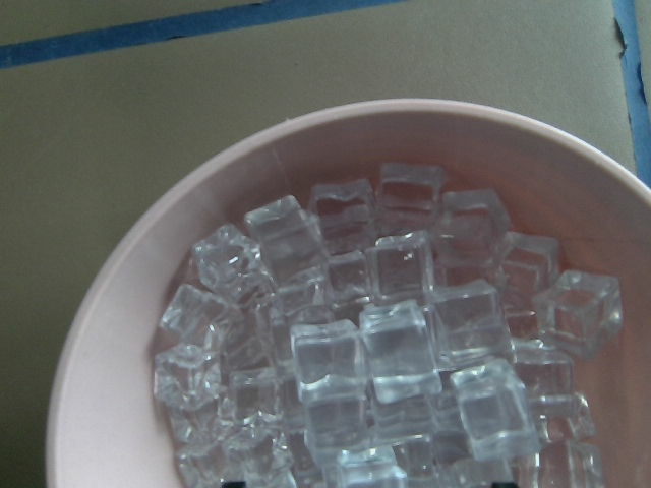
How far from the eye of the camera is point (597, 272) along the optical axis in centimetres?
16.8

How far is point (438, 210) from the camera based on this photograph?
0.583 ft

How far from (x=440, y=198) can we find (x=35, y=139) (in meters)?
0.19

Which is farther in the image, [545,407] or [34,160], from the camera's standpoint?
[34,160]

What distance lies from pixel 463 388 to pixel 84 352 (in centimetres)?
12.2

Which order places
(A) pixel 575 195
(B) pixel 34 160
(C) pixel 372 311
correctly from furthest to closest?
(B) pixel 34 160
(C) pixel 372 311
(A) pixel 575 195

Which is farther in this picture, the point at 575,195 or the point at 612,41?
the point at 612,41

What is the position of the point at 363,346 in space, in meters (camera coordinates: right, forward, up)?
(0.013, 0.170, -0.038)

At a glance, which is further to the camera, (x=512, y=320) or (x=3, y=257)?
(x=3, y=257)

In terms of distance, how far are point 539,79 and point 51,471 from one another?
0.25m

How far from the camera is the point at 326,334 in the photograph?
17.1 cm

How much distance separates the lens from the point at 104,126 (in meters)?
0.22

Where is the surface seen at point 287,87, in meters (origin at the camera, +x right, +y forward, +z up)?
(-0.018, 0.221, 0.073)

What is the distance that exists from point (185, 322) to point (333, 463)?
0.07m

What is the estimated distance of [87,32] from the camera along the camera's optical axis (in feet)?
0.71

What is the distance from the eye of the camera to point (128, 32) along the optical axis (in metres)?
0.22

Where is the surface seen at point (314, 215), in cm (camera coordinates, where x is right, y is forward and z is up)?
(-0.4, 17.7, 1.0)

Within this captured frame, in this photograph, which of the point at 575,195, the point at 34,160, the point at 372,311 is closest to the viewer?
the point at 575,195

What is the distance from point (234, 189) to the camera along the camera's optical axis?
149mm

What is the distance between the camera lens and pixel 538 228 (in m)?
0.17

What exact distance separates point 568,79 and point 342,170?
0.438ft

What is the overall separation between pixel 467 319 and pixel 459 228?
3.4 centimetres

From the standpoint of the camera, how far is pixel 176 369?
0.576ft
